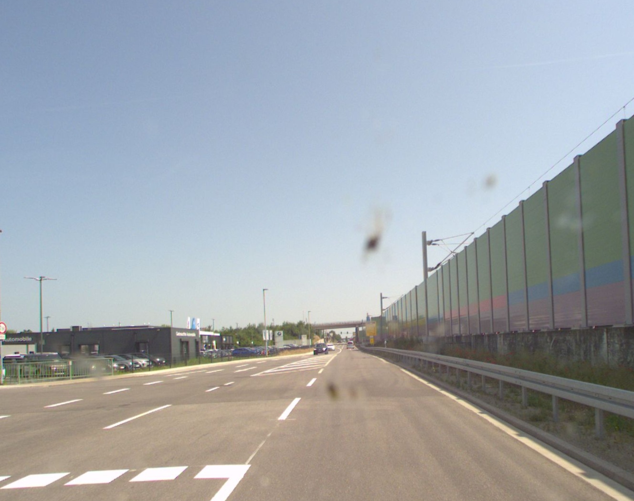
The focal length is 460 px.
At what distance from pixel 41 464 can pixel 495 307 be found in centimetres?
1772

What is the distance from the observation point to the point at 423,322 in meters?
38.7

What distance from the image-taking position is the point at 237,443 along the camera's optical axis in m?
6.31

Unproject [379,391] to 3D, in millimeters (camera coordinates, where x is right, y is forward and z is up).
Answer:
(1741, 12188, -3814)

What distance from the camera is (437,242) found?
122 feet

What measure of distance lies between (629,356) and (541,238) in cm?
612

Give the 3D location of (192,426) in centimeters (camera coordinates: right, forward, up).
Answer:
(-220, 797, -308)

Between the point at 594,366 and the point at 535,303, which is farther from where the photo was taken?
the point at 535,303

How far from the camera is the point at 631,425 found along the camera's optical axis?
621cm

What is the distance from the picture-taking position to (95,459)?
5.94 m

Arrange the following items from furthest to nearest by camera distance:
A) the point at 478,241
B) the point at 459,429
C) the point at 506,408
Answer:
1. the point at 478,241
2. the point at 506,408
3. the point at 459,429

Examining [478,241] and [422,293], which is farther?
[422,293]

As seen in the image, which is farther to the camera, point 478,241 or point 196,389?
point 478,241

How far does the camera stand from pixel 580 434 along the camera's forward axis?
5.82 m

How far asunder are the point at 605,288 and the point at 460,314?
14799 mm

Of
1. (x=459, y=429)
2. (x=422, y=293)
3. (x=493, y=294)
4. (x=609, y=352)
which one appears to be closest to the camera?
(x=459, y=429)

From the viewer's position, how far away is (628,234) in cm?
1024

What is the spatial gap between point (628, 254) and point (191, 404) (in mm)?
10900

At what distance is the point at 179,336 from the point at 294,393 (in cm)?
4298

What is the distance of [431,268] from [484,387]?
1019 inches

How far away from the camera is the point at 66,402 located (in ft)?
44.8

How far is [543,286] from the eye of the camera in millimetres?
14630

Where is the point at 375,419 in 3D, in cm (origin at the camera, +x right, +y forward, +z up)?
(107, 799, -302)
